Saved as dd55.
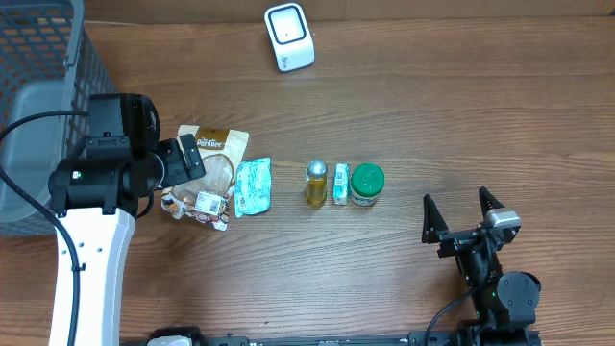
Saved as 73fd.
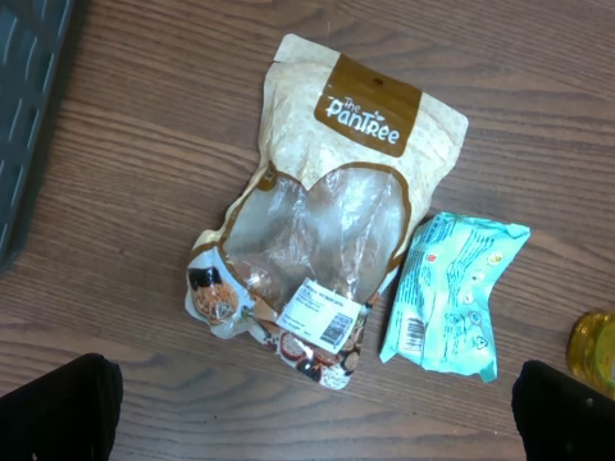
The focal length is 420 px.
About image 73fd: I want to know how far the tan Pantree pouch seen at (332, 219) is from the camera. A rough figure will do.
282 mm
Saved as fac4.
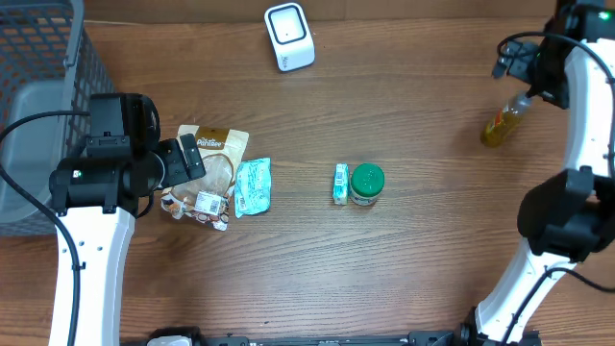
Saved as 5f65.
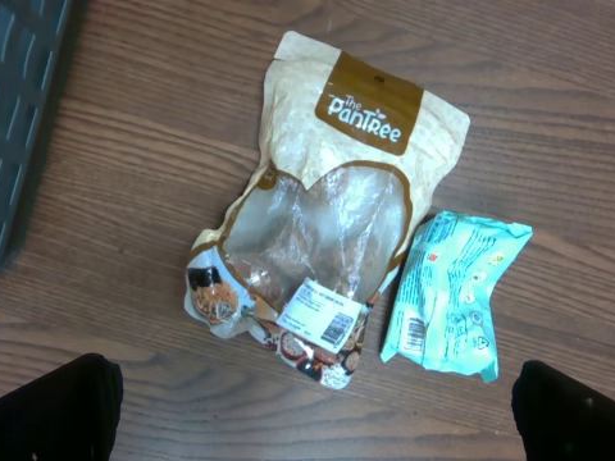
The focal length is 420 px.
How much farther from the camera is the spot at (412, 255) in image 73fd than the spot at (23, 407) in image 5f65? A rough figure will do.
226 mm
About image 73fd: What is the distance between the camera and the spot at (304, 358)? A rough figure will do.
289 mm
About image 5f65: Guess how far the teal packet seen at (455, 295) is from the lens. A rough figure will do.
289 mm
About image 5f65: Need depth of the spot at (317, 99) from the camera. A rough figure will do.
286 mm
